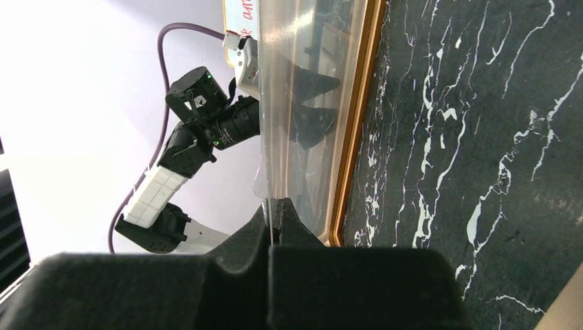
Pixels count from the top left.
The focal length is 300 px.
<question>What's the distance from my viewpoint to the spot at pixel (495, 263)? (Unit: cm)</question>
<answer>16.3 cm</answer>
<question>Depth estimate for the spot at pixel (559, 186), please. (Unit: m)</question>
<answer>0.130 m</answer>
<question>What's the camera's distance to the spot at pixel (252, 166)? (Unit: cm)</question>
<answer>101.7 cm</answer>
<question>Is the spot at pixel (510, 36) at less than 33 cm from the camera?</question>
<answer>yes</answer>
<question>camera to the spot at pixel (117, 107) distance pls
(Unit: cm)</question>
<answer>92.1 cm</answer>
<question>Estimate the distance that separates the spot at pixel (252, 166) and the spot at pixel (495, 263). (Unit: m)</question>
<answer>0.890 m</answer>
